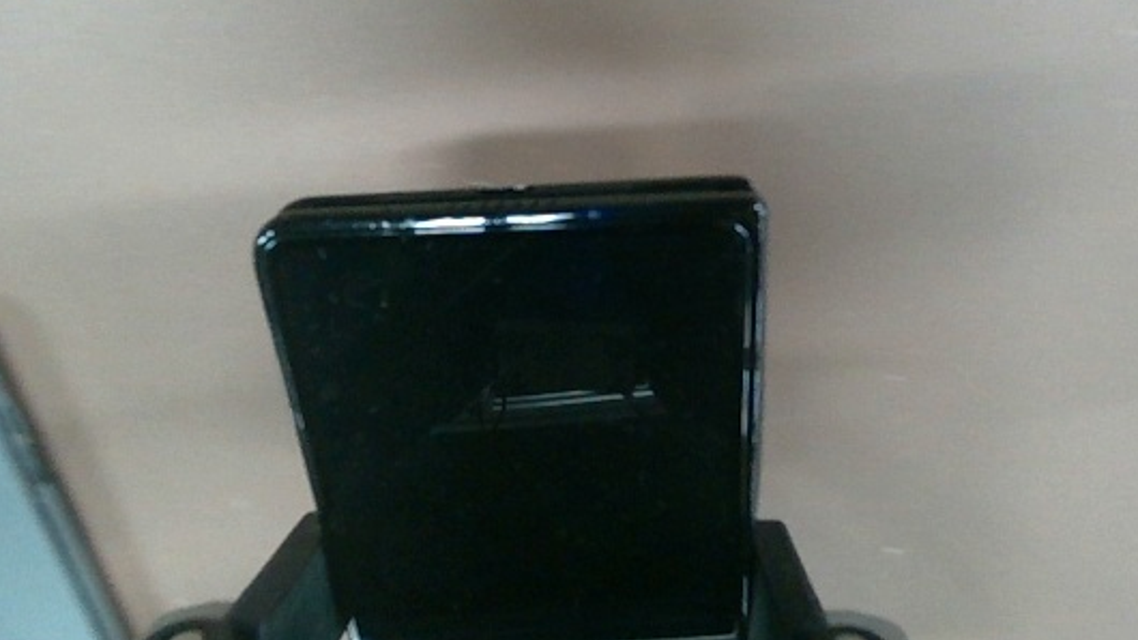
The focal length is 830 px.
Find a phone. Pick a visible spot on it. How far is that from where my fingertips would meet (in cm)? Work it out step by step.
Where the fingertips would meet: pixel (552, 550), depth ≈ 16.4 cm
Phone: pixel (522, 364), depth ≈ 12.2 cm
Forward = object depth - fingertip depth = 12.2 - 16.4 = -4.2 cm
Right of the fingertips ≈ -0.2 cm
Down from the fingertips ≈ -4.3 cm
Distance = √(forward² + right² + down²) = √((-4.2)² + (-0.2)² + (-4.3)²) = 6.0 cm
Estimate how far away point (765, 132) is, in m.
0.183
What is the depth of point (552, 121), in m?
0.183
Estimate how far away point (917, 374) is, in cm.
20.5
